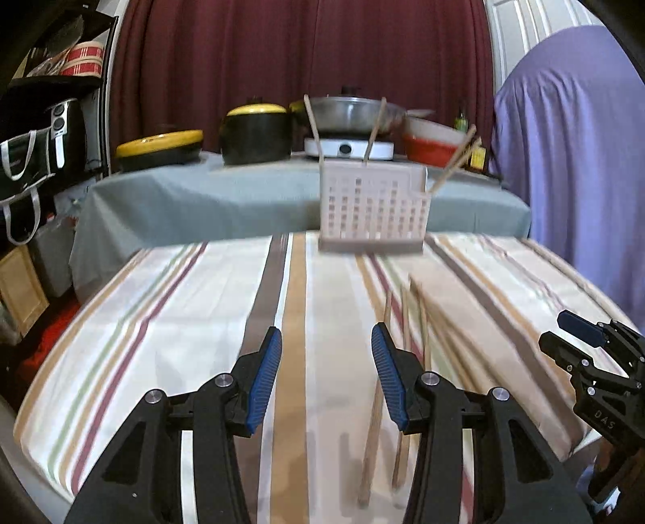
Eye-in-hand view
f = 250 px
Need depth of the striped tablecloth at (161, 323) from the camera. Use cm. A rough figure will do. 24 cm
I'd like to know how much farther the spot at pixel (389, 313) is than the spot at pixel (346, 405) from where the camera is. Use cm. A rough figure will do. 10 cm
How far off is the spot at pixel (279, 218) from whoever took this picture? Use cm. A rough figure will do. 52 cm
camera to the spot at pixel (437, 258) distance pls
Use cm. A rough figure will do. 40 cm
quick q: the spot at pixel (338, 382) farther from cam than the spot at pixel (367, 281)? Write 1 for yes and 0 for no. 0
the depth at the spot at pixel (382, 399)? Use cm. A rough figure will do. 18 cm
